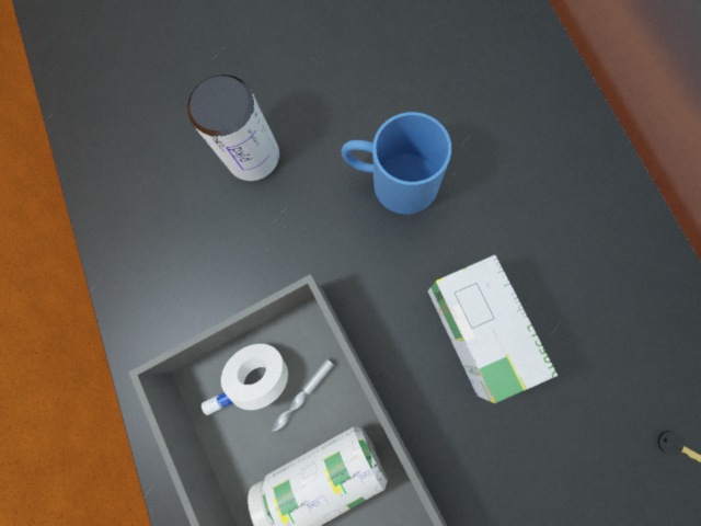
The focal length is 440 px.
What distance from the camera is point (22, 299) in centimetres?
82.8

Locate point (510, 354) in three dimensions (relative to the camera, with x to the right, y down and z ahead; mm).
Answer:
(149, 85, 413)

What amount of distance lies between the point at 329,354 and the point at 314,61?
1.208ft

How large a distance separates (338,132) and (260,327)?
25.4 centimetres

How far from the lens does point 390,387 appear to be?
486mm

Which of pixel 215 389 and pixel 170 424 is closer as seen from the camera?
pixel 170 424

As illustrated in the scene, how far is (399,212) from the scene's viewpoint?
519 millimetres

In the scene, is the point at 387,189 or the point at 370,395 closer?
the point at 370,395

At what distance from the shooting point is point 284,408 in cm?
48.5

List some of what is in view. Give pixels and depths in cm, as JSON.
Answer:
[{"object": "box", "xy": [491, 331], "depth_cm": 41.8}, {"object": "key", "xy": [675, 445], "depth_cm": 45.4}, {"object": "jar", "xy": [319, 483], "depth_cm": 40.9}]

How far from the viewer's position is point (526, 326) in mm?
417

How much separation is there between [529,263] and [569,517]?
263 mm

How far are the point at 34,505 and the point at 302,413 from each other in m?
0.523

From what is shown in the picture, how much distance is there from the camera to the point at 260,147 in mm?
480

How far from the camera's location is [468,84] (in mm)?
551

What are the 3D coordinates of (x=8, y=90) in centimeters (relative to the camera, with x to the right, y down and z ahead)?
(-80.3, -40.5, 104.4)

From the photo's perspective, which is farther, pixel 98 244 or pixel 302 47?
pixel 302 47

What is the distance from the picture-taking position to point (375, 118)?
0.550m
